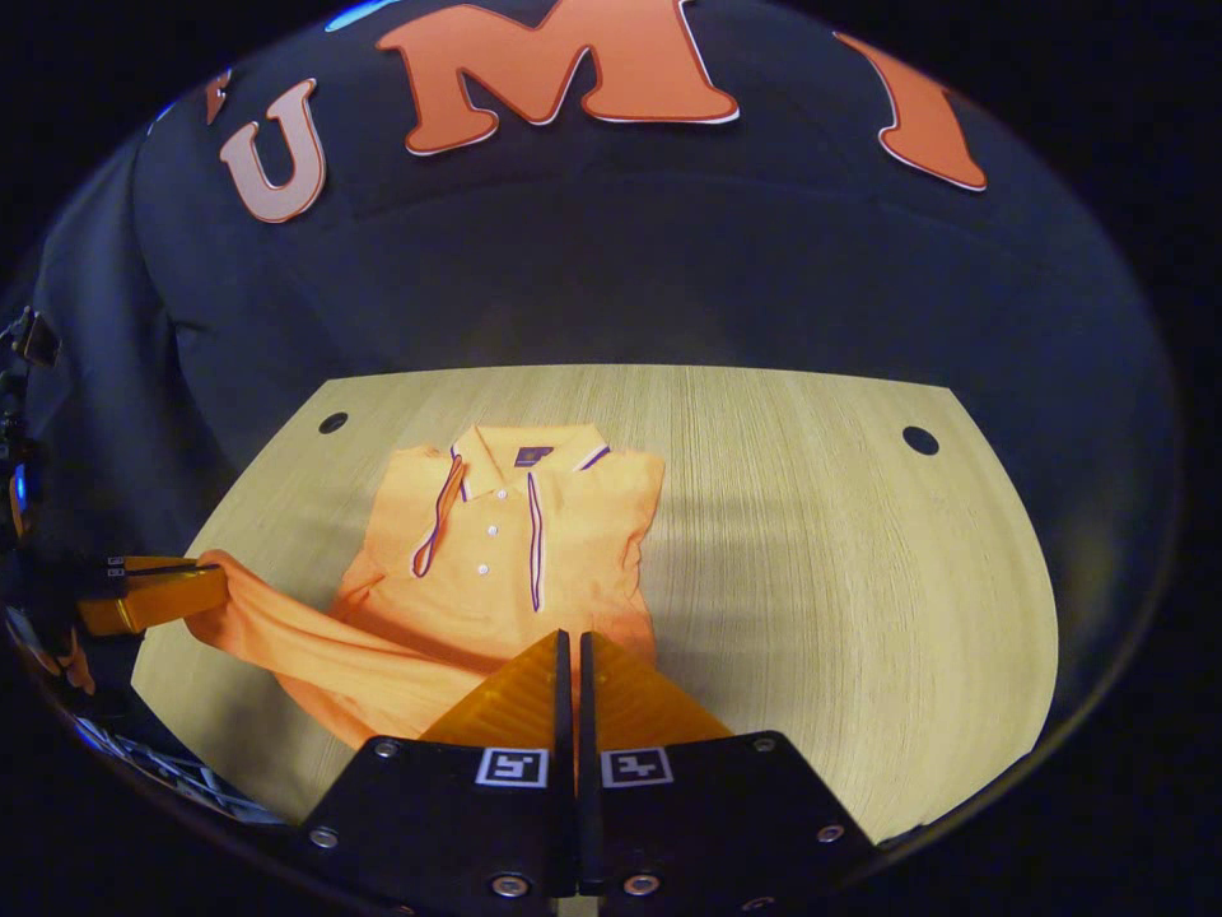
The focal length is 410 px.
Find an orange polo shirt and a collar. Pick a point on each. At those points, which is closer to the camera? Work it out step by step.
Orange polo shirt: pixel (497, 562), depth ≈ 33.9 cm
Collar: pixel (486, 447), depth ≈ 45.3 cm
Compare the depths: 33.9 < 45.3
Closer: orange polo shirt
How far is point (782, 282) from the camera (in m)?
0.376
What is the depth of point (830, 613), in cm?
25.3
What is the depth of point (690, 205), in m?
0.326
